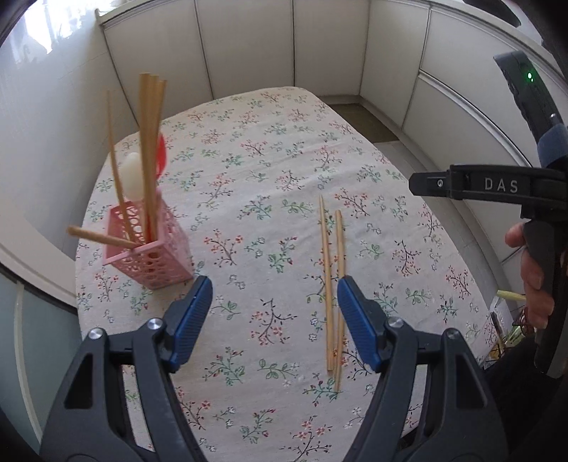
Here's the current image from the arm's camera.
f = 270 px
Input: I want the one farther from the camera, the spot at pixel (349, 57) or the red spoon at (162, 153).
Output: spot at pixel (349, 57)
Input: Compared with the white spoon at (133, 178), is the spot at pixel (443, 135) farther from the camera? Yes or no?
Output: yes
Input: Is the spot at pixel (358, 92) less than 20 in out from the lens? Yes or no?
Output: no
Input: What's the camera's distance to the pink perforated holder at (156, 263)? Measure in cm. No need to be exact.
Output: 20
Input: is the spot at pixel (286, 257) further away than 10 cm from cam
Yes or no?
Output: yes
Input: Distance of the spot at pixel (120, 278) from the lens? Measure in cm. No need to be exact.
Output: 26
